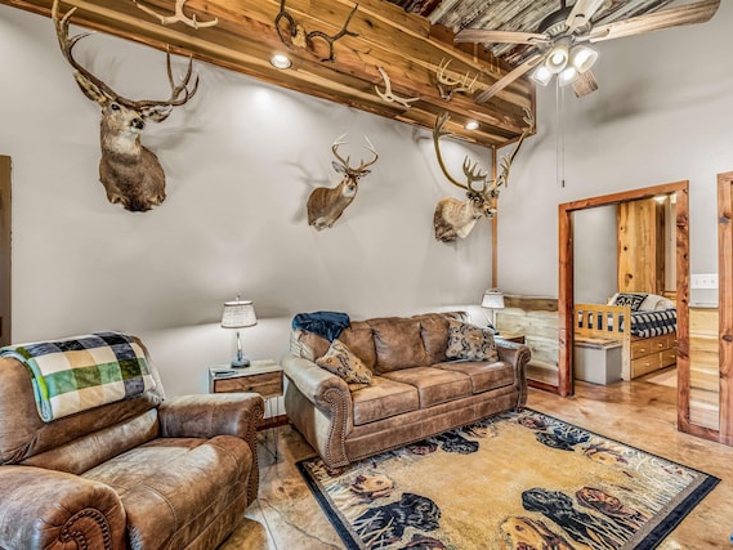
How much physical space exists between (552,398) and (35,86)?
545cm

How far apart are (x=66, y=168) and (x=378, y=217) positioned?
2727 mm

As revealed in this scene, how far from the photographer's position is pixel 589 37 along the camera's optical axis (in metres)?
2.30

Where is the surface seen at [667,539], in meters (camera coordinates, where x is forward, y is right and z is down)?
(1.80, 1.59, 1.40)

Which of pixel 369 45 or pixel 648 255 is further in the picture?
pixel 648 255

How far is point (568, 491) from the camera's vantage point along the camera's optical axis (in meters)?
2.19

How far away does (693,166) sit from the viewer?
3.10 meters

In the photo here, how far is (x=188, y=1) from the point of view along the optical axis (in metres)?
2.43

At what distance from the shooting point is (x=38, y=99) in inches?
95.7

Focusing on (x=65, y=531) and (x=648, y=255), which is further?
(x=648, y=255)

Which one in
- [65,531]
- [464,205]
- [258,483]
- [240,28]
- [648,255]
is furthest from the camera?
[648,255]

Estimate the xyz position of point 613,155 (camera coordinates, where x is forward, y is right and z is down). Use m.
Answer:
(3.69, 2.69, -1.30)

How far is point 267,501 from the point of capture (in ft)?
7.08

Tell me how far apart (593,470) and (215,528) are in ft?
8.11

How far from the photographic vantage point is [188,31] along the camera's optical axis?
2.67 meters

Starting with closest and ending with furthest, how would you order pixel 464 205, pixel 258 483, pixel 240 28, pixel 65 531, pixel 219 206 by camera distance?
pixel 65 531 < pixel 258 483 < pixel 240 28 < pixel 219 206 < pixel 464 205

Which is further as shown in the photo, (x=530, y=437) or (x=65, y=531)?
(x=530, y=437)

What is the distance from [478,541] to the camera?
1.79 metres

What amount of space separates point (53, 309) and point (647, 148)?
5.38 meters

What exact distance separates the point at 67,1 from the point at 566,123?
4854 millimetres

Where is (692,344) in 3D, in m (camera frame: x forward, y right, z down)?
(3.05, 2.93, 0.63)

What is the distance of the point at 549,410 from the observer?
141 inches

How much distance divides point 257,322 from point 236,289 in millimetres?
424
